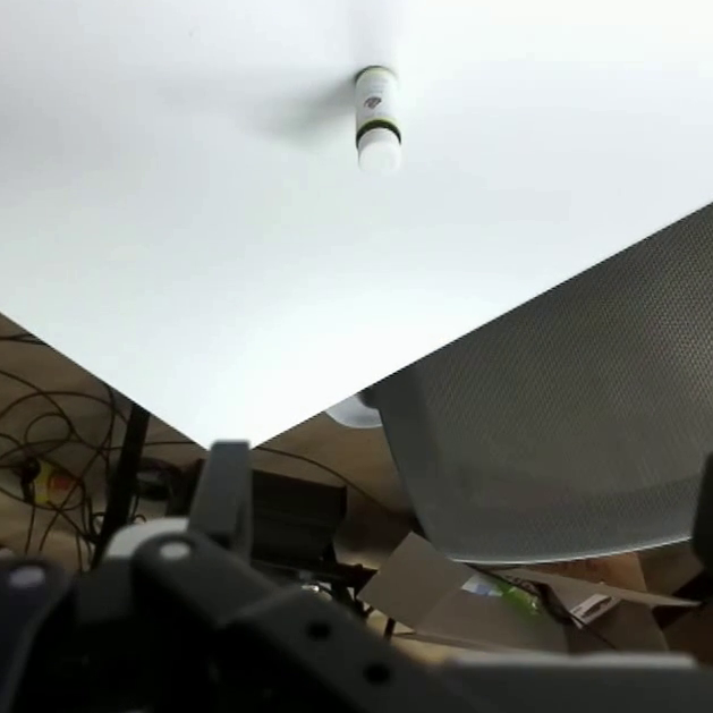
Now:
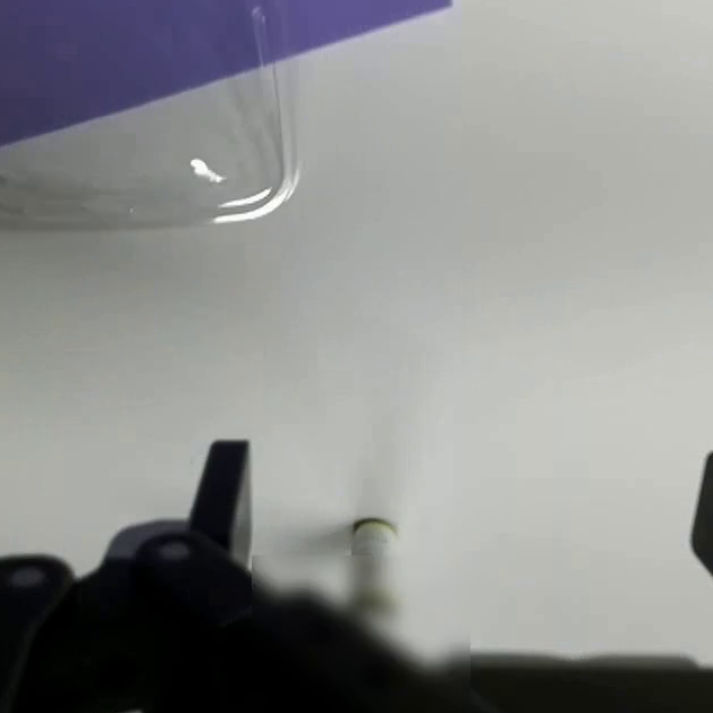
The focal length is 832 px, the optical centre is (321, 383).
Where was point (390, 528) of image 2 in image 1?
[390, 73]
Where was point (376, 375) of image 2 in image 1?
out of view
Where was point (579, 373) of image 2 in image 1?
out of view
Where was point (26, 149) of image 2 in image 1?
out of view
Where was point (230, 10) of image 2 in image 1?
out of view
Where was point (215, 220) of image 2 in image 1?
out of view
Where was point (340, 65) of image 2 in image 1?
out of view
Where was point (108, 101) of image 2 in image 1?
out of view
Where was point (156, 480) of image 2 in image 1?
[163, 63]
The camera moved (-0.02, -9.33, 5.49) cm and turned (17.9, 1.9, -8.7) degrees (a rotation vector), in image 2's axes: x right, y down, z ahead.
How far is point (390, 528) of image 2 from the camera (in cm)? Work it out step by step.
Same point in image 1: (390, 73)
Lens distortion: small
Corrected for the turn = (390, 73) rotated by (-17.9, -1.9, 8.7) degrees = (383, 357)
Shift in y = 357 - 528 = -171 px
Pixels from centre = 357 - 383 = -26 px
Depth = (focal length * move down - pixels from centre * move ahead) / shift = (832 * (-9.33) - (-26) * 5.49) / (-171) = (-7762.56 - (-142.74)) / (-171) = -7619.82 / (-171) = 44.6 cm
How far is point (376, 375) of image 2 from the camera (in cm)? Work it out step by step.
Same point in image 1: out of view, so can't triangulate
Depth by eye: about 40.5 cm
